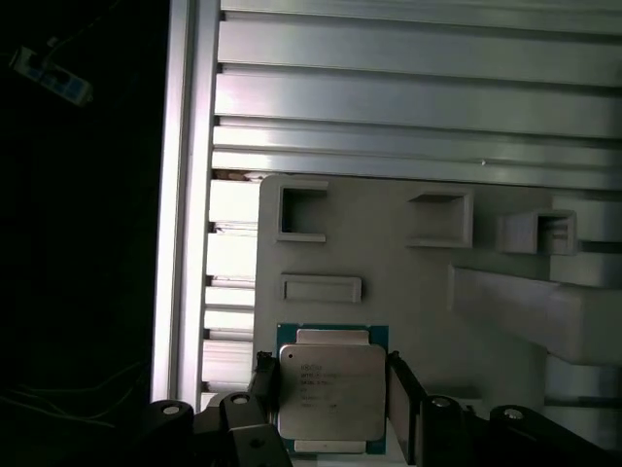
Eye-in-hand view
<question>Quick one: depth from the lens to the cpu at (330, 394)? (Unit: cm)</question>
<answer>About 14.8 centimetres.</answer>
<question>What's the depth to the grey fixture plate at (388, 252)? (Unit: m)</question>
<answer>About 0.279 metres.</answer>
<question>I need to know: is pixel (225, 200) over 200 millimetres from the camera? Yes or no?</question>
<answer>Yes.</answer>
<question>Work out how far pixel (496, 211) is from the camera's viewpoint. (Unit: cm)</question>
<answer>About 28.2 centimetres.</answer>
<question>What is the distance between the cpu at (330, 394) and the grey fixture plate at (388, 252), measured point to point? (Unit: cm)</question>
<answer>About 14.9 centimetres.</answer>
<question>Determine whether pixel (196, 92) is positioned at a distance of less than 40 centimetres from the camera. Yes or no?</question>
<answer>Yes.</answer>
